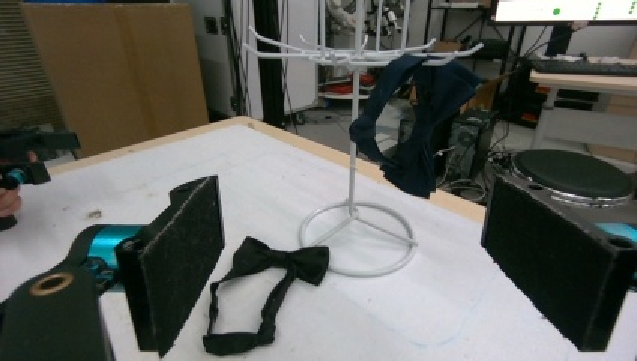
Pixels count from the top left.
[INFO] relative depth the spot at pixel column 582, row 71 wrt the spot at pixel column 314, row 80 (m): -1.62
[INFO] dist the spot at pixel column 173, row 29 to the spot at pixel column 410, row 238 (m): 1.98
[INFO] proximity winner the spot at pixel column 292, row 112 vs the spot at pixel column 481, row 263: spot at pixel column 481, row 263
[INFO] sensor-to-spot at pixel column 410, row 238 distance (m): 0.37
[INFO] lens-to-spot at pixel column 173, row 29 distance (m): 1.85
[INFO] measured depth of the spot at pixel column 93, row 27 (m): 1.60
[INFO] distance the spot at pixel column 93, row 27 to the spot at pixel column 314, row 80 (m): 1.60
